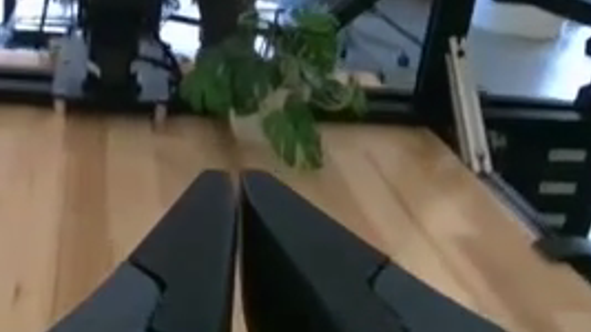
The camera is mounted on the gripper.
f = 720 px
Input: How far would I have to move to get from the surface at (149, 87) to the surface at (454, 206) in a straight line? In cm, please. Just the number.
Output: 34.2
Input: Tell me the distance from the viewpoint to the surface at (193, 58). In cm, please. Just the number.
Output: 77.9
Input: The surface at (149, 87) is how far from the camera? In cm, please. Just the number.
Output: 79.1
